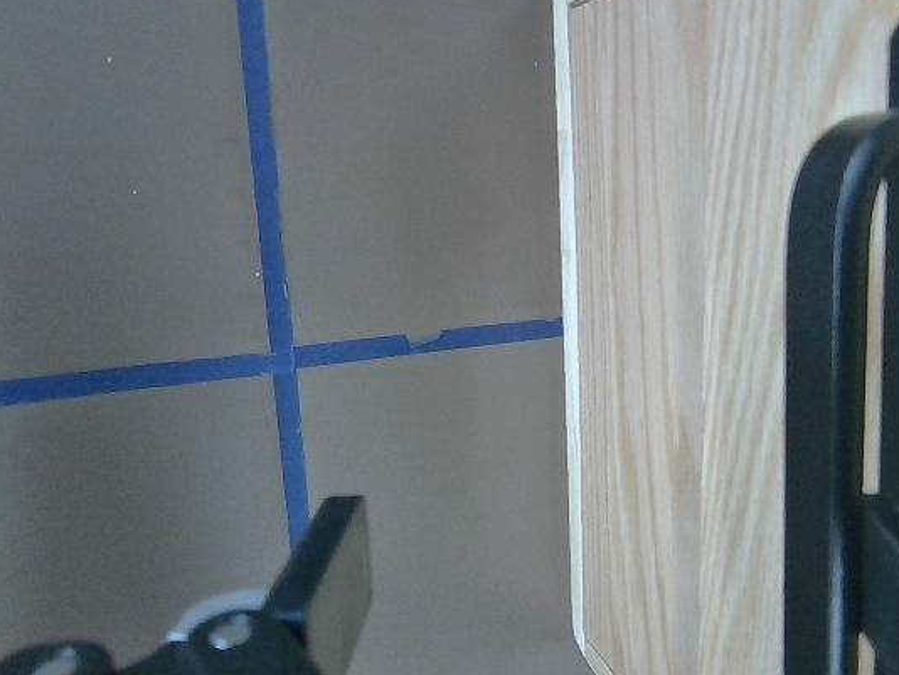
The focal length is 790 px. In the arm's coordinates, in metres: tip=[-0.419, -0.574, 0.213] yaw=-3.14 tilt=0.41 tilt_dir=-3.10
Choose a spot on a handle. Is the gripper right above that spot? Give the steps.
Handle: pixel (819, 428)
Where the gripper would land: (390, 331)
Error right in the picture ~ 0.025 m
Error up in the picture ~ 0.025 m, ignoring height (the point only appears below the landing spot because of the viewpoint)
Picture right, in the arm's axes = (cos(yaw), sin(yaw)) = (cos(-3.14), sin(-3.14)) = (-1.000, -0.002)
Picture up, in the arm's axes = (-sin(yaw), cos(yaw)) = (0.002, -1.000)
Move = error right * picture right + error up * picture up = 0.025 * (-1.000, -0.002) + 0.025 * (0.002, -1.000) = (-0.025, -0.025) m
New position = tip + move = (-0.419, -0.574) + (-0.025, -0.025) = (-0.444, -0.599) m
Distance to move = sqrt((-0.025)**2 + (-0.025)**2) = 0.035 m
Lined up (within 0.02 m)? 0.035 >= 0.02, so no
